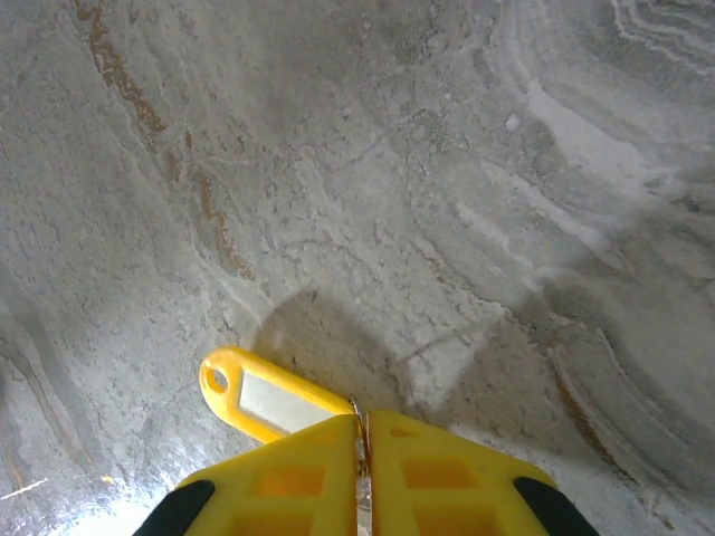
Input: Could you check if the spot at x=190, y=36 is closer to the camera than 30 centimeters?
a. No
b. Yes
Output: b. Yes
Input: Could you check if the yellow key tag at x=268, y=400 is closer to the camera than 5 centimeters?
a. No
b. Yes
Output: a. No
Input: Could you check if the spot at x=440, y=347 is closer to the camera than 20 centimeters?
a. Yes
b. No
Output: a. Yes
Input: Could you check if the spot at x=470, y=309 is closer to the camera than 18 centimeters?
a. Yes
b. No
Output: a. Yes
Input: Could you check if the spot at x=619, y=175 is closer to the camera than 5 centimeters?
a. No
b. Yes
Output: a. No
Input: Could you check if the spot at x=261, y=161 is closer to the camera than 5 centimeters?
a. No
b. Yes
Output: a. No
